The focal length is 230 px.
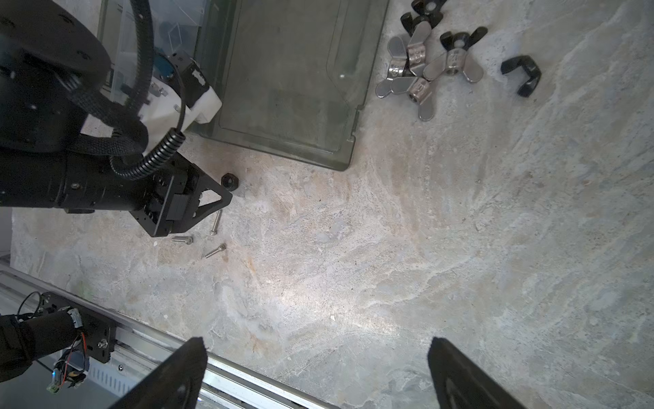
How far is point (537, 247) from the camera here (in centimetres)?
22.1

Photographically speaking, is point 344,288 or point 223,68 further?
point 223,68

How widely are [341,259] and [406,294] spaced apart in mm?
82

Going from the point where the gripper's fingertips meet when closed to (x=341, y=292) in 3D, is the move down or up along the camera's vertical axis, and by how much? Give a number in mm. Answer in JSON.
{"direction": "down", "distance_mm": 37}

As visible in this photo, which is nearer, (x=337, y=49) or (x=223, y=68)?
(x=337, y=49)

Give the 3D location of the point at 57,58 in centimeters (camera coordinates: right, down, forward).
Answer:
(-14.9, -8.6, 13.2)

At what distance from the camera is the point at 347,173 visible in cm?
27.8

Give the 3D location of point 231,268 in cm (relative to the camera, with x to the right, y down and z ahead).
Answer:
(-12.4, 6.9, 33.2)

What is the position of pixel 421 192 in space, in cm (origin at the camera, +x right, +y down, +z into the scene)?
(11.5, -2.5, 25.3)

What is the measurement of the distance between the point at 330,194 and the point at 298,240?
0.229 feet

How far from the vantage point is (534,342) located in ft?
0.732

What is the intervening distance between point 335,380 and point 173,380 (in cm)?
26.5

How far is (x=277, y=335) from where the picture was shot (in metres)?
0.310

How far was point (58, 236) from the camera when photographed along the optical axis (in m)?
0.459

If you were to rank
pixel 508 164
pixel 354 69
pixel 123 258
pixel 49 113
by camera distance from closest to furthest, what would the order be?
pixel 49 113, pixel 508 164, pixel 354 69, pixel 123 258

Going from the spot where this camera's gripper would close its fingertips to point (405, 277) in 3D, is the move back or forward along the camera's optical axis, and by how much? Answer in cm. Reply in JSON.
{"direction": "forward", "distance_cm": 16.5}

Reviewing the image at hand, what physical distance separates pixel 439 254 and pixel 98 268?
565mm

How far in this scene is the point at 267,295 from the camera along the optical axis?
12.37 inches

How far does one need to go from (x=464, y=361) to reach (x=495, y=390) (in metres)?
0.012

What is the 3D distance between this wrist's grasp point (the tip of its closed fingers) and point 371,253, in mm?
188

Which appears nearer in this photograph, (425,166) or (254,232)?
(425,166)

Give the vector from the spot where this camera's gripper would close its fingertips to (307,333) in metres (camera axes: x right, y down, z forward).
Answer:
(-0.011, 0.090, 0.203)

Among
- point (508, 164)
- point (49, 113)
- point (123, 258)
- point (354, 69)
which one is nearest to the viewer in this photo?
point (49, 113)

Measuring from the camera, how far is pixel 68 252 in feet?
1.473

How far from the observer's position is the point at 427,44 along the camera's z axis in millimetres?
247

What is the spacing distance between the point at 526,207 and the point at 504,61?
0.440ft

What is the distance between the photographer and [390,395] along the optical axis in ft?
0.872
